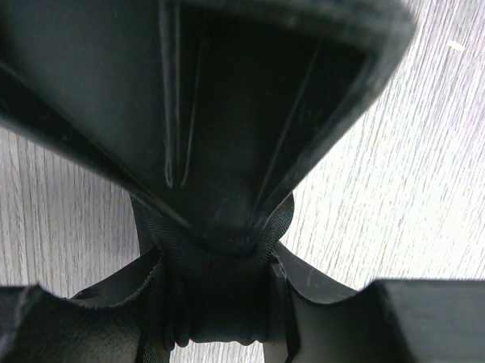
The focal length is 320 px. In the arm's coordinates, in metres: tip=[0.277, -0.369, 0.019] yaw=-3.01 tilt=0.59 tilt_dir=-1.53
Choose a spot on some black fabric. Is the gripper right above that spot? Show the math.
Black fabric: pixel (217, 292)
Going straight down, the gripper lands at: (220, 232)
Gap right in the picture ≈ -0.004 m
Gap up in the picture ≈ -0.005 m
Picture right, in the arm's axes = (cos(yaw), sin(yaw)) = (cos(-3.01), sin(-3.01)) = (-0.991, -0.131)
Picture up, in the arm's axes = (-sin(yaw), cos(yaw)) = (0.131, -0.991)
Move = gap right · picture right + gap up · picture up = -0.004 · (-0.991, -0.131) + (-0.005) · (0.131, -0.991) = (0.003, 0.005) m
Goal = tip + move = (0.277, -0.369) + (0.003, 0.005) = (0.280, -0.364) m
Distance to move = √(0.003² + 0.005²) = 0.006 m
Lined up (within 0.02 m)? 0.006 < 0.02, so yes
